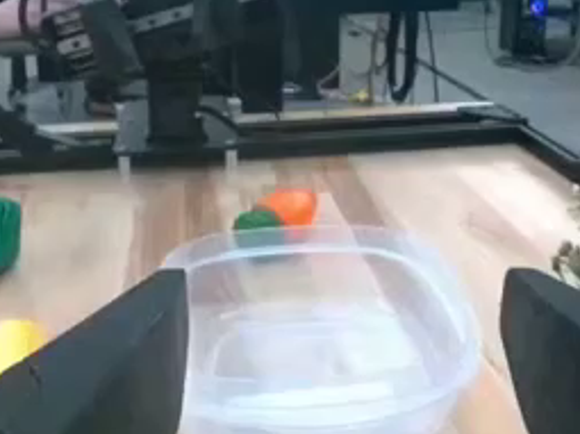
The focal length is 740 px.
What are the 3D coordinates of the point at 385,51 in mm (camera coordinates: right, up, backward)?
(200, 350, -1543)

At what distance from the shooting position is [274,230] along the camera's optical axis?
48.5 cm

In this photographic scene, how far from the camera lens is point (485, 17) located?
520.7 cm

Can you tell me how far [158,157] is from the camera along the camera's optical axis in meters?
0.734

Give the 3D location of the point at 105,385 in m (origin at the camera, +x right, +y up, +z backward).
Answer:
(-0.018, -0.016, -0.071)

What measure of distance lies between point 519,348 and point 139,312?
0.167 feet

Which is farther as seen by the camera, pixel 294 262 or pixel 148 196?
pixel 148 196

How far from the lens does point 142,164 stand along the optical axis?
737 millimetres

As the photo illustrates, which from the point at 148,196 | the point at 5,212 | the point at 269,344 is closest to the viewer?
the point at 269,344

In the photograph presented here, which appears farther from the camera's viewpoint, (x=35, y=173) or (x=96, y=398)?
(x=35, y=173)

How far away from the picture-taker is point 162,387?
9.0cm

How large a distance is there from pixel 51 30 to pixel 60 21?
11 millimetres

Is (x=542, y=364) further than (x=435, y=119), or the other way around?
(x=435, y=119)

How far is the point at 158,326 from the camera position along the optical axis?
87 mm

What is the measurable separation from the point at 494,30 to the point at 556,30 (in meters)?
0.421

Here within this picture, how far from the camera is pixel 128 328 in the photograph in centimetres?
8.4

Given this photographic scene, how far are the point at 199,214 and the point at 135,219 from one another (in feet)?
0.176

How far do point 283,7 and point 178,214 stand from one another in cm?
19.3

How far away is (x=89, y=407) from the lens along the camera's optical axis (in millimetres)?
67

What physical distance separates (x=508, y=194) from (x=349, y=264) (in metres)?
0.226

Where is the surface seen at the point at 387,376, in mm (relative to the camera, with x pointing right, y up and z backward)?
(53, -87, -412)

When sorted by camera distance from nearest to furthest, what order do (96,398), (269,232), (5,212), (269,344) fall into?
(96,398) < (269,344) < (269,232) < (5,212)

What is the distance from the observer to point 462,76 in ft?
15.048
